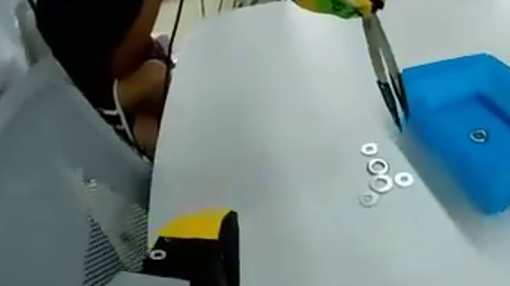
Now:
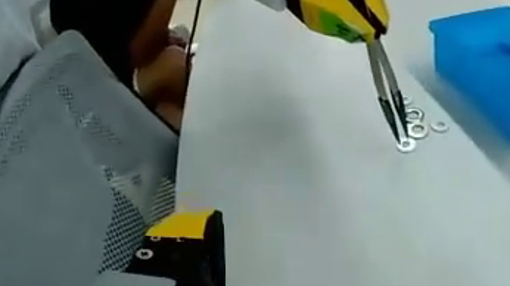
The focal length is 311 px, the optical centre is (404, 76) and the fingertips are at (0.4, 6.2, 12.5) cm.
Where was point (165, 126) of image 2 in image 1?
[139, 153]
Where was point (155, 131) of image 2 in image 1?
[128, 160]
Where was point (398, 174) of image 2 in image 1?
[360, 228]
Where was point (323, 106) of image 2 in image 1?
[298, 138]
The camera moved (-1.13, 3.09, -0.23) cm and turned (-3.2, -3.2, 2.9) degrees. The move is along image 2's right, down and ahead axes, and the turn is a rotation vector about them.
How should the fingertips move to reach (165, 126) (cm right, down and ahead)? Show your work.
Match in image 1: (139, 153)
Lens distortion: too large to triangulate
Depth ≈ 24.1 cm
Right of the camera ≈ -23.8 cm
Down from the camera ≈ 4.9 cm
From the fingertips = (right, down, depth) − fingertips = (-23.8, 4.9, 24.1) − (0.4, 6.2, 12.5) = (-24.2, -1.3, 11.6) cm
Between the fingers? no
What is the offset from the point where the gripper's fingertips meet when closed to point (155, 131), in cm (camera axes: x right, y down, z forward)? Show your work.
Match in image 1: (128, 160)
Lens distortion: too large to triangulate
Depth ≈ 22.6 cm
Right of the camera ≈ -24.0 cm
Down from the camera ≈ 5.4 cm
From the fingertips = (right, down, depth) − fingertips = (-24.0, 5.4, 22.6) − (0.4, 6.2, 12.5) = (-24.4, -0.8, 10.1) cm
Between the fingers? no
